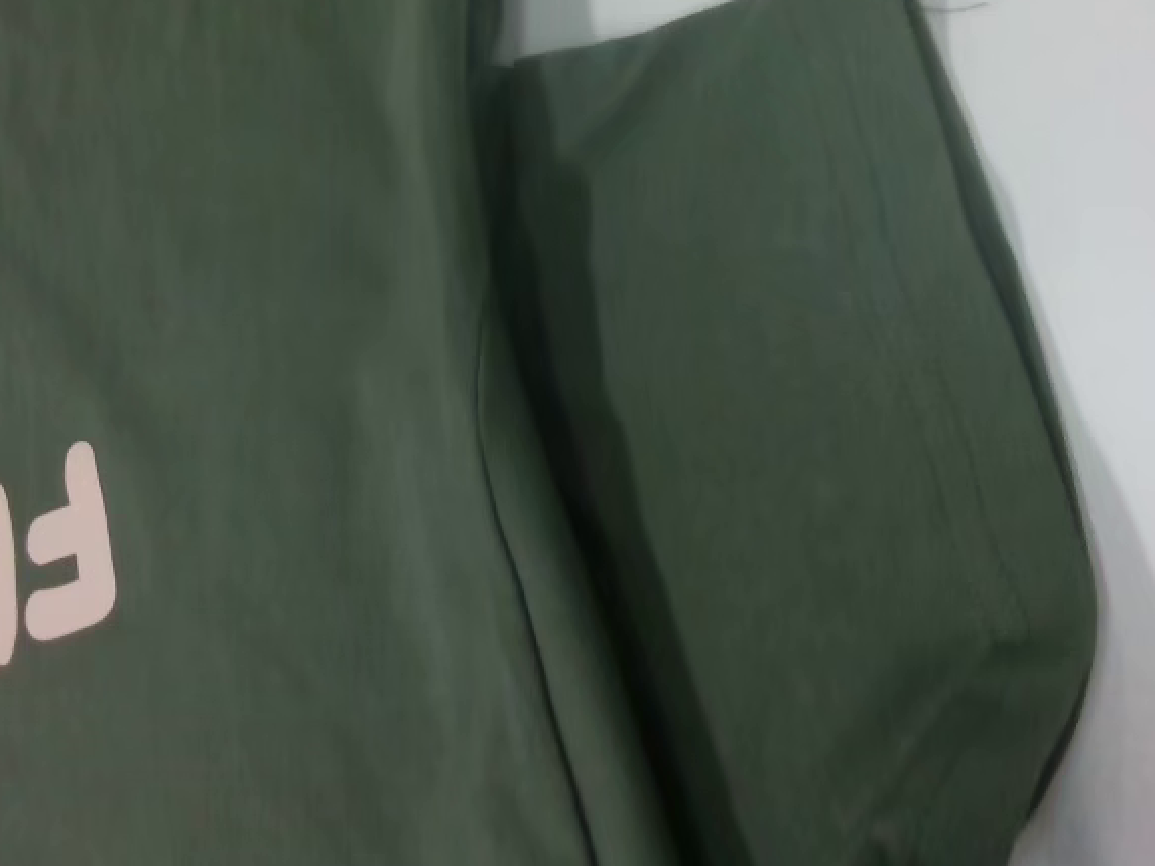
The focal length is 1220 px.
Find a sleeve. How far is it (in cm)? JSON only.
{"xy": [801, 411], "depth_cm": 21.5}
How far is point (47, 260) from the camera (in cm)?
32.7
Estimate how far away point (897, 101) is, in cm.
20.9
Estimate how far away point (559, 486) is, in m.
0.24
